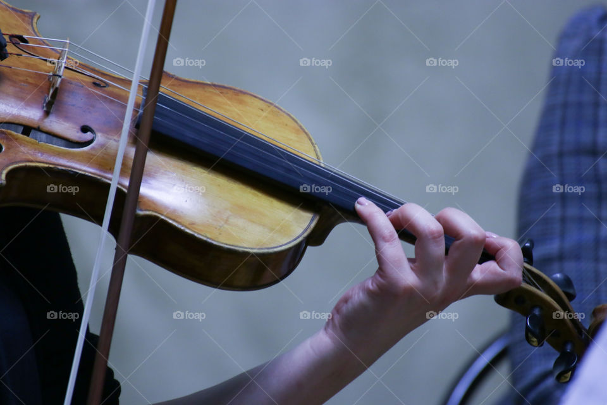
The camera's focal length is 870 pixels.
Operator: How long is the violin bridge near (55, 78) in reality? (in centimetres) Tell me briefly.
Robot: At full length, the violin bridge near (55, 78) measures close to 4.4 centimeters.
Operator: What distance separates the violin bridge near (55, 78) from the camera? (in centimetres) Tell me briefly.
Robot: The violin bridge near (55, 78) lies at roughly 50.0 centimeters from the camera.
